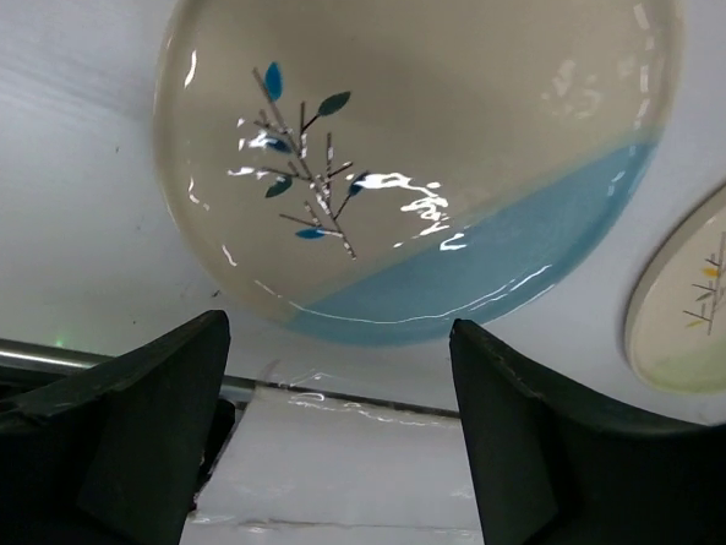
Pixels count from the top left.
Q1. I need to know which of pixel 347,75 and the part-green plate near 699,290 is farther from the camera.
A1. the part-green plate near 699,290

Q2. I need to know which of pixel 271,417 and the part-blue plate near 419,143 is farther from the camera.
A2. pixel 271,417

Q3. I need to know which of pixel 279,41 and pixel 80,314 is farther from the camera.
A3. pixel 80,314

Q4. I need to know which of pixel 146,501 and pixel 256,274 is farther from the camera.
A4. pixel 256,274

